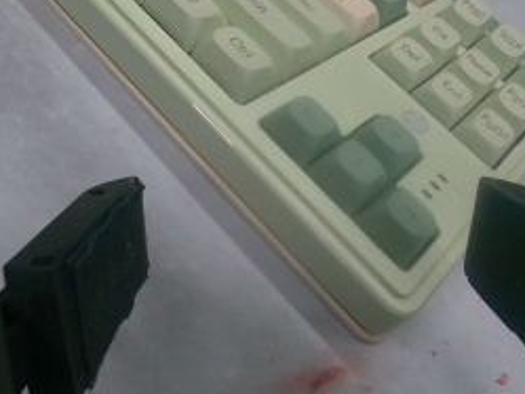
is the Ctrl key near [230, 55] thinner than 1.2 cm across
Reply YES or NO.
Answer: NO
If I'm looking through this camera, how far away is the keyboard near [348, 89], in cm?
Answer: approximately 15.0 cm
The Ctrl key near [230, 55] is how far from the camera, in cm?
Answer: approximately 13.3 cm
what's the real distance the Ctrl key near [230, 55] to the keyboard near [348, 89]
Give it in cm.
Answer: approximately 4.2 cm
